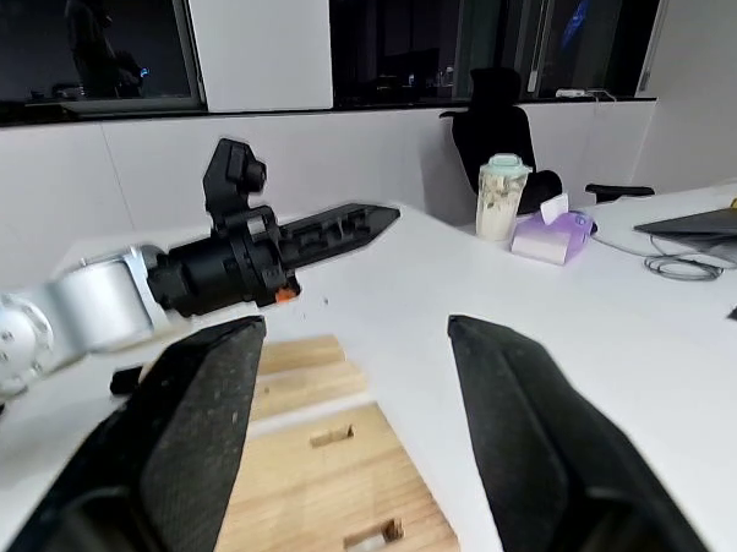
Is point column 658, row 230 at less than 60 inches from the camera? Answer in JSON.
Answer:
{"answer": true}
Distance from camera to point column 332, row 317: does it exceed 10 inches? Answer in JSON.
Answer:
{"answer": true}
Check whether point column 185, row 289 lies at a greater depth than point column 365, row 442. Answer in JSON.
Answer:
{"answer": false}
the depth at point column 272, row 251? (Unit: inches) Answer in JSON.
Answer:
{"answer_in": 8.6}
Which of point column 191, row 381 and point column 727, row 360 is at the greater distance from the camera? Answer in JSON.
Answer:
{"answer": "point column 727, row 360"}
